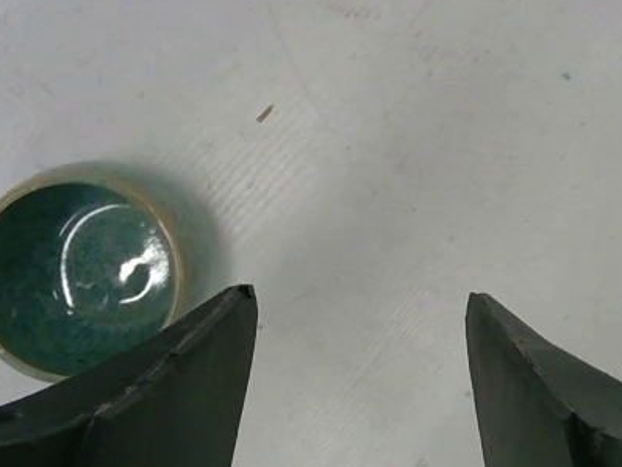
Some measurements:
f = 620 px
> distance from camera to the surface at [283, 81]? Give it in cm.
35.7cm.
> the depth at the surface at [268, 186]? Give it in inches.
14.2in.
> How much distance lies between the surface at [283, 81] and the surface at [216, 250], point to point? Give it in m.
0.104m.
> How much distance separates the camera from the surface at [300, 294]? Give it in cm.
36.3cm.
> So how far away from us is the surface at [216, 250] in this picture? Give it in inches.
14.2in.
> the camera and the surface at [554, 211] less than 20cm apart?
No.
